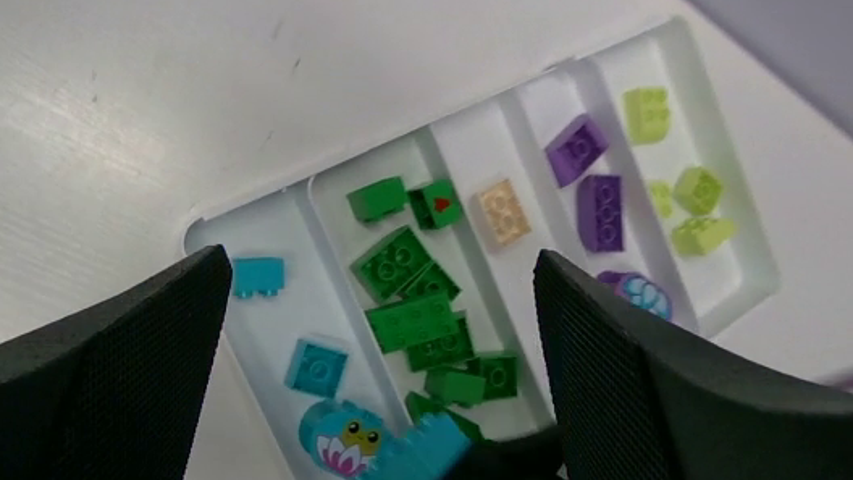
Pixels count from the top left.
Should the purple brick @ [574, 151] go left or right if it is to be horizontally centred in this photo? Left.
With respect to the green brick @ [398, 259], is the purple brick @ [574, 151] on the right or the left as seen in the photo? Right.
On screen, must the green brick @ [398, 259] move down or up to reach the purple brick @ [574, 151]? Up.
